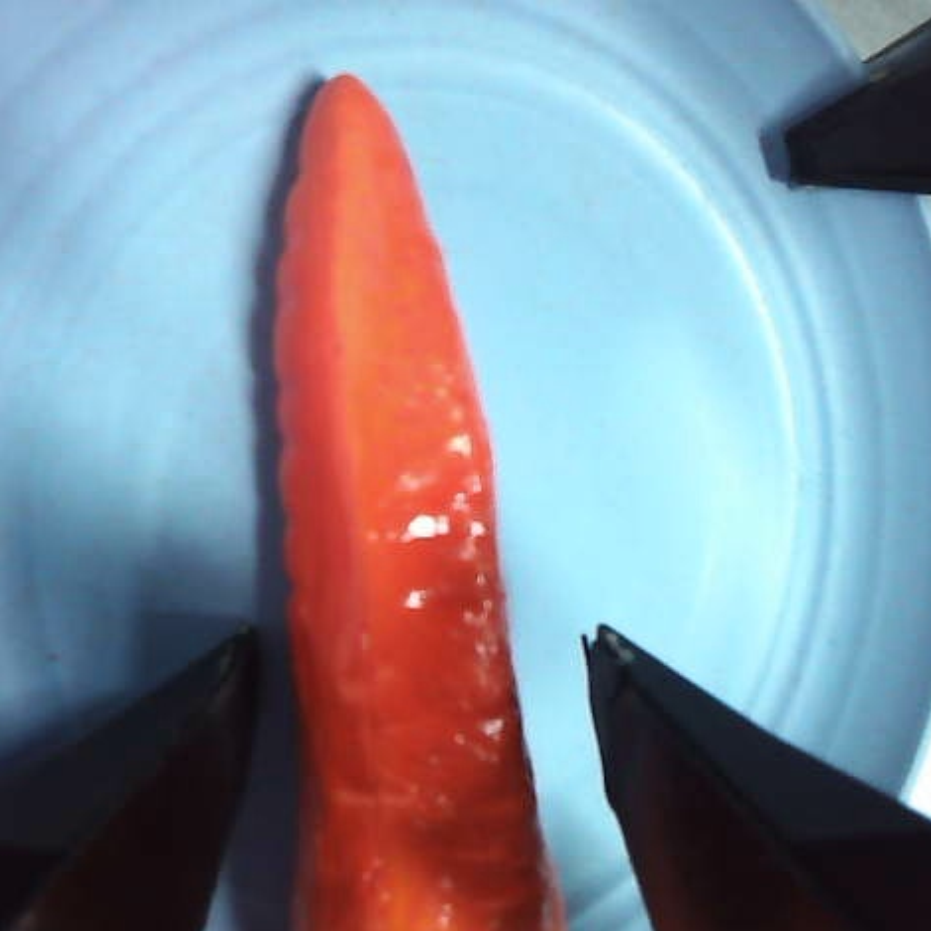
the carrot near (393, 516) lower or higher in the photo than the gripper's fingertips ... higher
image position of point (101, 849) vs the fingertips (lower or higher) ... lower
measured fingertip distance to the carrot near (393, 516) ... 2.6 cm
